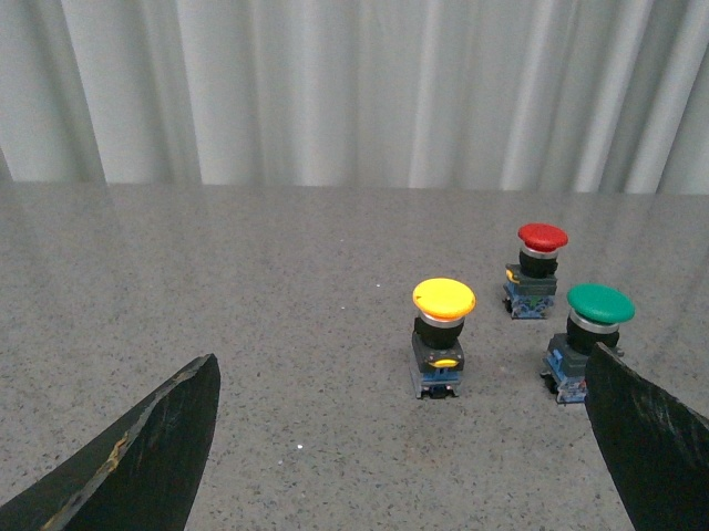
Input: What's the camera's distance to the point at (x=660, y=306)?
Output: 40.5 cm.
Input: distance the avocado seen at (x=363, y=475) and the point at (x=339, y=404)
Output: I don't see an avocado.
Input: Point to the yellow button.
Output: (x=442, y=335)
